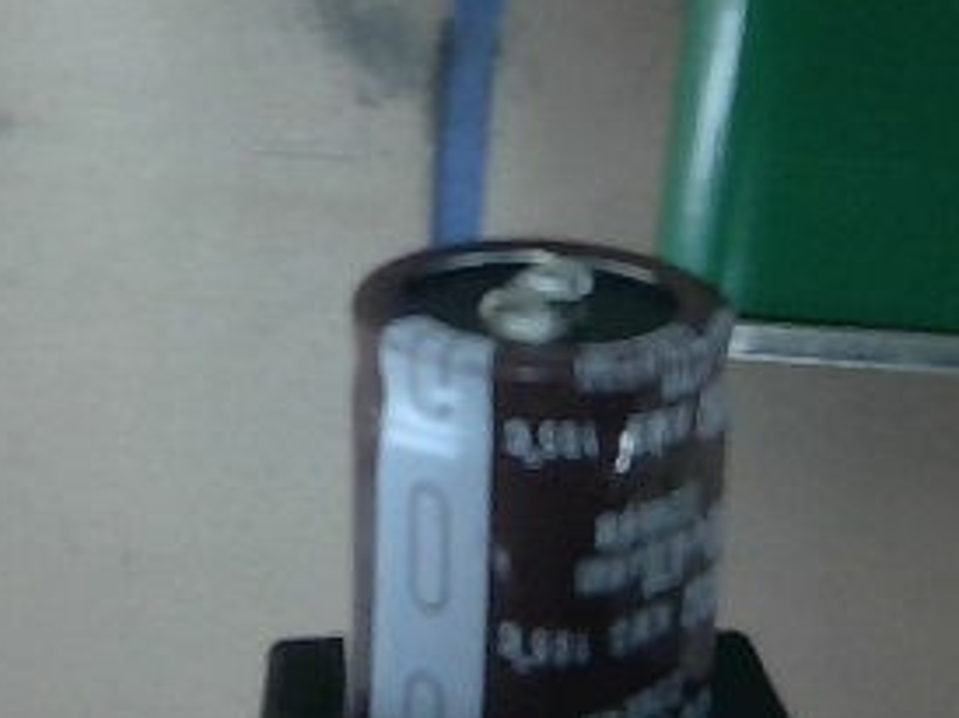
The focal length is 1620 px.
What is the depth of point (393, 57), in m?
0.289
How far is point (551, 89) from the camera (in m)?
0.288
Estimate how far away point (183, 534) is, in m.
0.328
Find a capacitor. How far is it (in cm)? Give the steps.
Position in the image: (537, 380)
Edges: (359, 595), (716, 599)
Size in the image = √((716 - 359)² + (599 - 595)²) = 357 px
Physical size ≈ 2.9 cm
Depth = focal length · physical size / size in the image = 1620 · 2.9 / 357 = 13.2 cm
